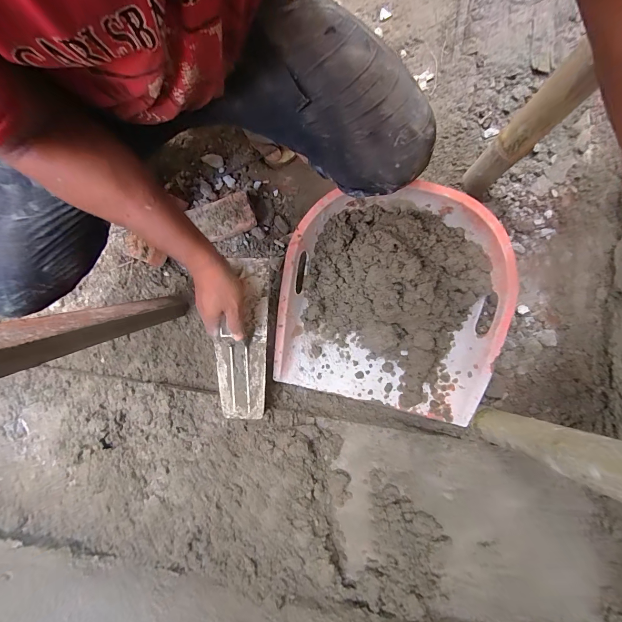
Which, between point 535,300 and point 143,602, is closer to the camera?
point 143,602

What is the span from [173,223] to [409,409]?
0.53 m

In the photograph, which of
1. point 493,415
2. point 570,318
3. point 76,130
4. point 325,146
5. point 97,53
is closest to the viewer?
point 97,53

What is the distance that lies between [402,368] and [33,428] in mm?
736

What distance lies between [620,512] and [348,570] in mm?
493

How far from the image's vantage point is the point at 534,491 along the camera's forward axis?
58.3 centimetres

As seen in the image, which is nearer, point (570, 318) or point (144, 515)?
point (144, 515)

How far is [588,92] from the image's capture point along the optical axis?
0.41 metres

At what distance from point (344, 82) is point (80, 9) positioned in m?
0.29

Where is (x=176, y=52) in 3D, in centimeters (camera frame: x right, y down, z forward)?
(-12.0, -22.9, 27.2)

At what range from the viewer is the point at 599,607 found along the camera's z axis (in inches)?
21.07

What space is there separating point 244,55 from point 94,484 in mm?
714

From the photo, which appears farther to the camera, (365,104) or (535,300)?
(535,300)

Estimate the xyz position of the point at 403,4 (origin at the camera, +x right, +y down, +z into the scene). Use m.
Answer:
(0.236, -0.780, 0.782)

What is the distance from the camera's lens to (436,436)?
0.60 metres

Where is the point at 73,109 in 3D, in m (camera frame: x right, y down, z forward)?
(-0.256, -0.217, 0.331)

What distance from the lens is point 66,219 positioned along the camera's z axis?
42.4cm

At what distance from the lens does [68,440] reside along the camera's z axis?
588 millimetres

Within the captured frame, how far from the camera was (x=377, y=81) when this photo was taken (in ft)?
1.27

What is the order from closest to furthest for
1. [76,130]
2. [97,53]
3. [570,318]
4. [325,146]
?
[97,53] < [76,130] < [325,146] < [570,318]

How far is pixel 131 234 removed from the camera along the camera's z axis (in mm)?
687

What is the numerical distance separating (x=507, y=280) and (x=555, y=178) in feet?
1.22

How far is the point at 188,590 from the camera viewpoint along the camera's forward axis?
513 mm
